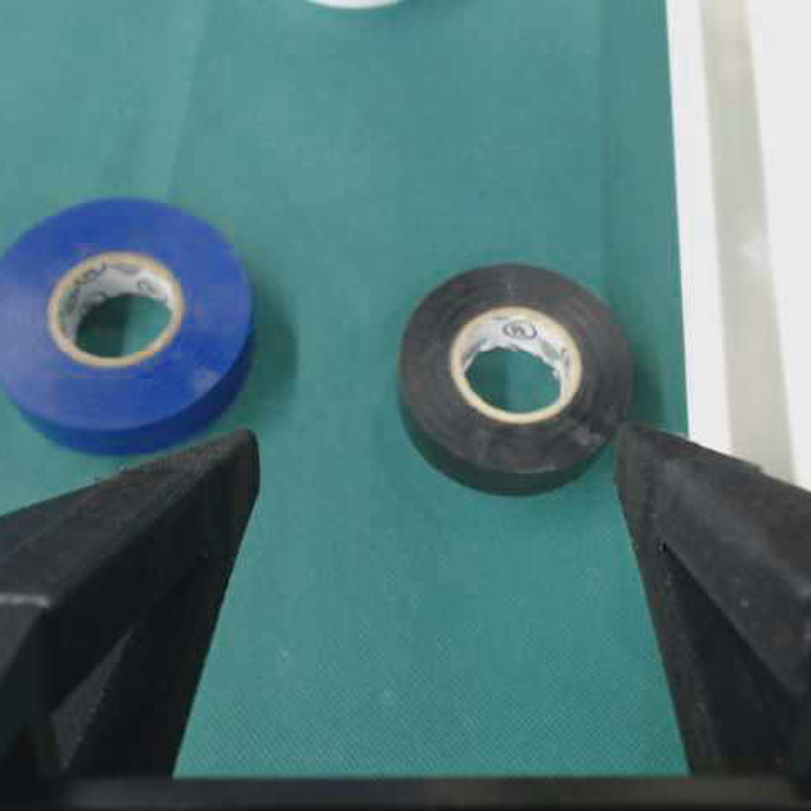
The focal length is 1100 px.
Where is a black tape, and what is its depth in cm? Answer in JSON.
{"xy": [494, 455], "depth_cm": 29.5}
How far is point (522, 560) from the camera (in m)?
0.30
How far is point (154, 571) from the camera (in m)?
0.12
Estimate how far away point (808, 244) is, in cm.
34.9
